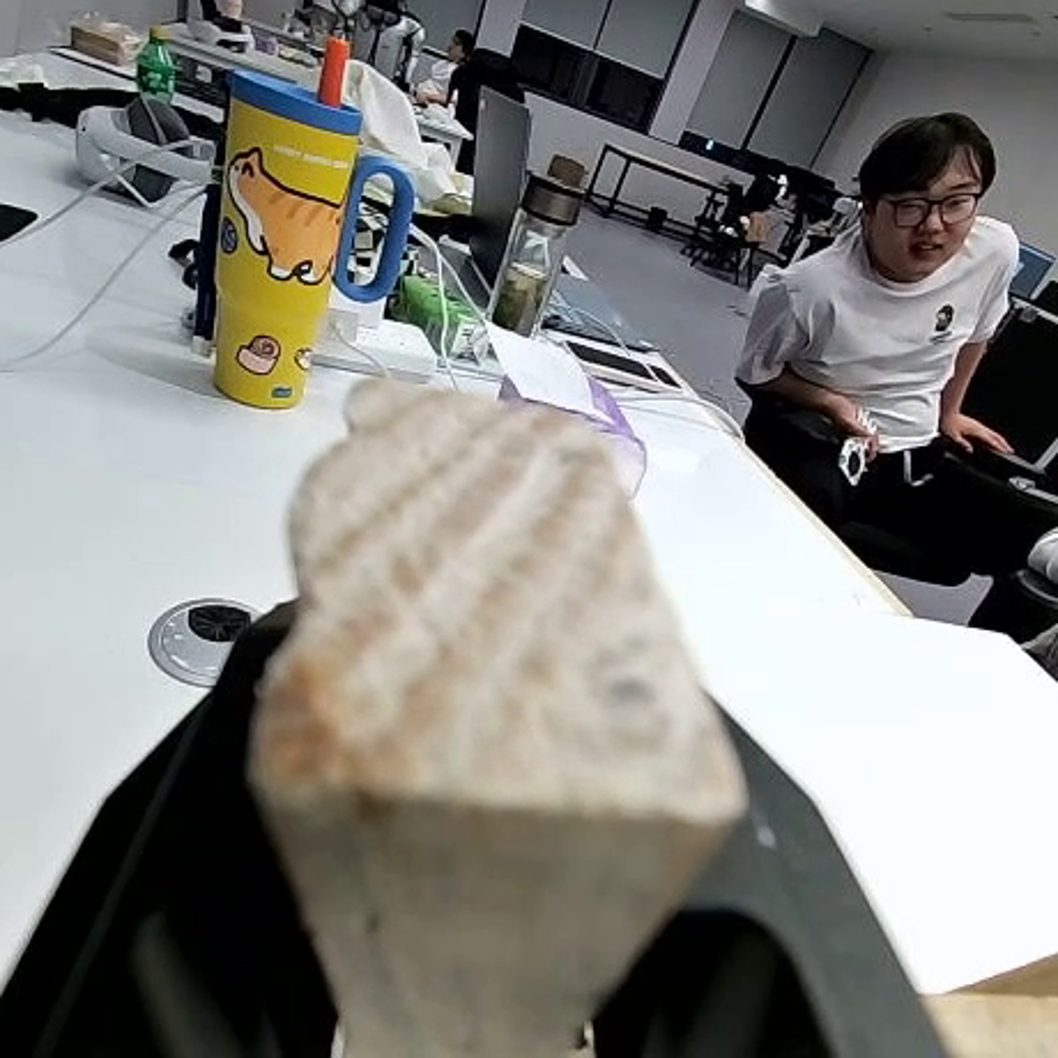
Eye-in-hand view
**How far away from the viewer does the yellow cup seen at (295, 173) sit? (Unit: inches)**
Roughly 17.0 in.

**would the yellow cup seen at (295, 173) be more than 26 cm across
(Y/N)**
N

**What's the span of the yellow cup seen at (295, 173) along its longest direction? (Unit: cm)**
It's 19.6 cm long.

